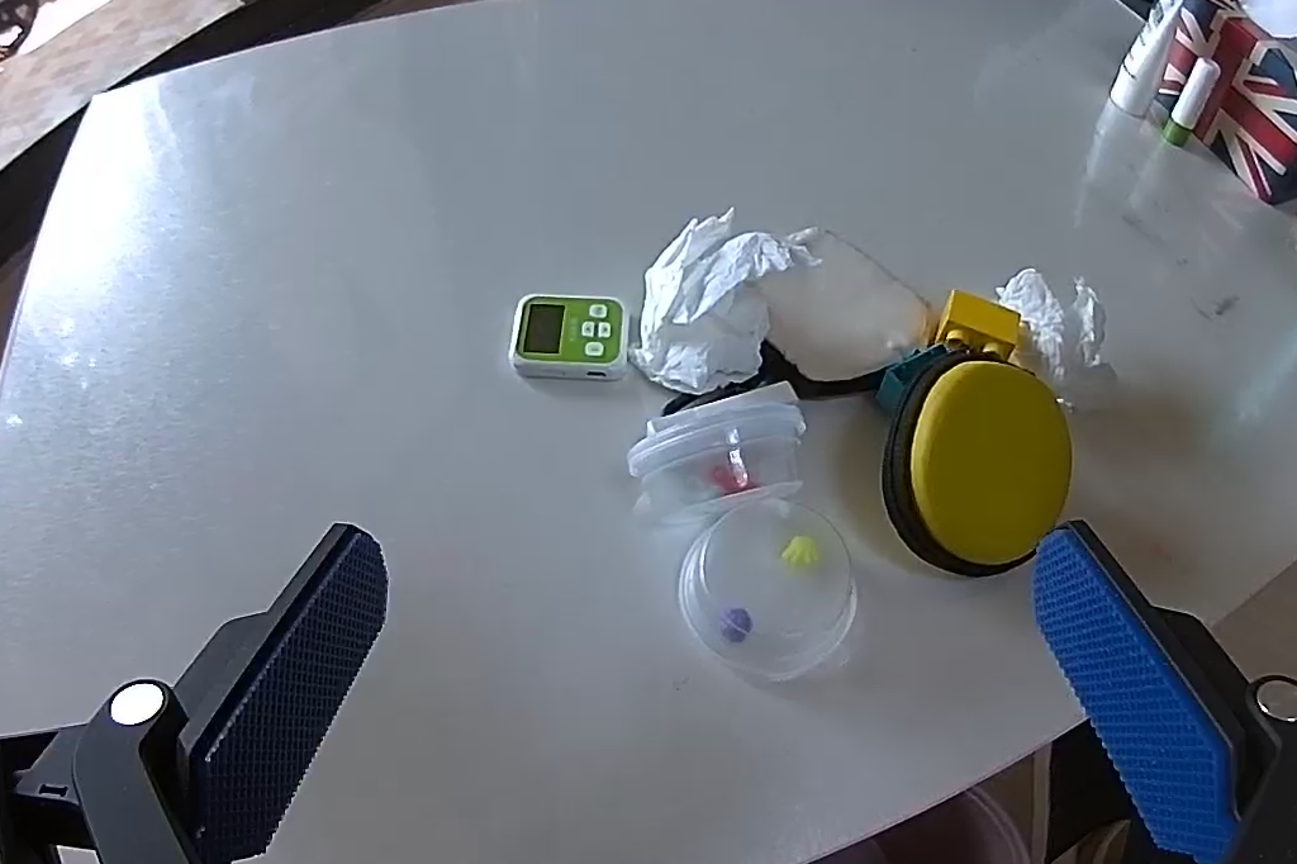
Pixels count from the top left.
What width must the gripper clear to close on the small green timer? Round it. 2 inches.
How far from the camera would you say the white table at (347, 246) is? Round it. 14 inches.
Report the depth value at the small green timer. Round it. 12 inches.
